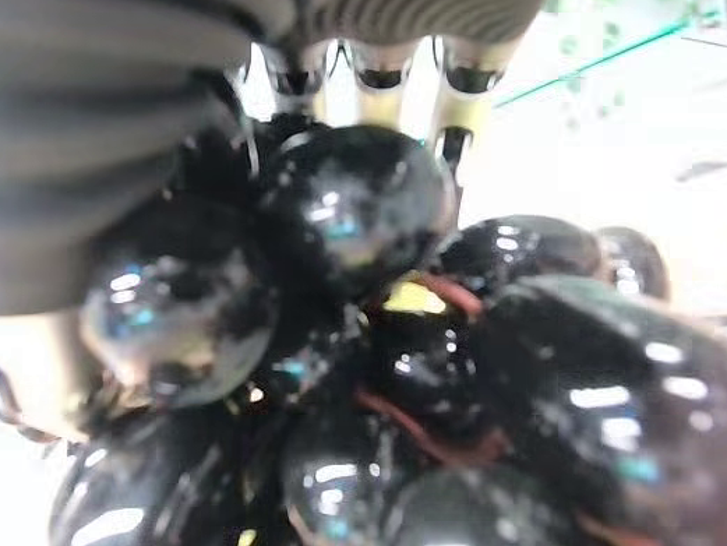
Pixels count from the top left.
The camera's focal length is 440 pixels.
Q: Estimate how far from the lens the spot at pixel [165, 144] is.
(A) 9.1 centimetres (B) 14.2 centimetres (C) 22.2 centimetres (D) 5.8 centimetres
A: D
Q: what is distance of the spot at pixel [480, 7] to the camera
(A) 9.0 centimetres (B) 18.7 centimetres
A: A
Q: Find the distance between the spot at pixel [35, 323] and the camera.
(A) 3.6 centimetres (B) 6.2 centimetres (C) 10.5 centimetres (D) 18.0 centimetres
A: B
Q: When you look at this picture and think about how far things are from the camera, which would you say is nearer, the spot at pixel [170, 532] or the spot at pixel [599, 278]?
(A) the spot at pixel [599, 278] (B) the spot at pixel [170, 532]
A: B
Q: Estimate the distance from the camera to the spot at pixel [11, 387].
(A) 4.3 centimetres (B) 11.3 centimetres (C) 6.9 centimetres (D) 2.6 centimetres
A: C
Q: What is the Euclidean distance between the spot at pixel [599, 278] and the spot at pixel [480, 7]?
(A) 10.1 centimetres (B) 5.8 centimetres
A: B
